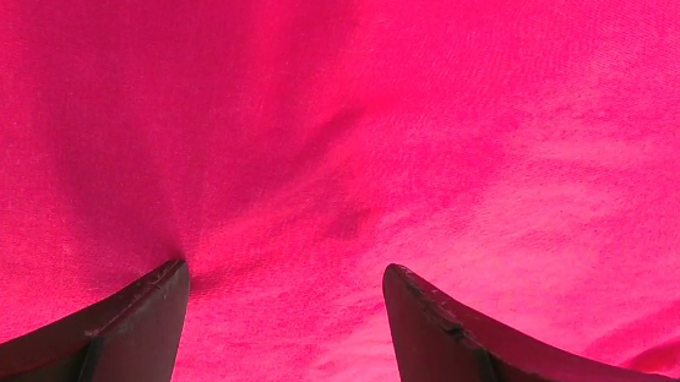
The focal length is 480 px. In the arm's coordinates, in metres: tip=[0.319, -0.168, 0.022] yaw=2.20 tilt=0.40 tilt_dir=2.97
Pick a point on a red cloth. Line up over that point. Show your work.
Red cloth: at (297, 103)
Spot straight below the gripper: (276, 258)
Offset right in the picture ≈ 0.005 m
Offset up in the picture ≈ 0.053 m
Picture right, in the arm's axes = (cos(yaw), sin(yaw)) = (cos(2.20), sin(2.20)) = (-0.589, 0.808)
Picture up, in the arm's axes = (-sin(yaw), cos(yaw)) = (-0.808, -0.589)
Move = offset right × picture right + offset up × picture up = 0.005 × (-0.589, 0.808) + 0.053 × (-0.808, -0.589) = (-0.046, -0.027) m
Goal = tip + move = (0.319, -0.168) + (-0.046, -0.027) = (0.273, -0.195) m
Distance to move = √((-0.046)² + (-0.027)²) = 0.053 m
Lined up already (within 0.02 m)? 0.053 ≥ 0.02, so no
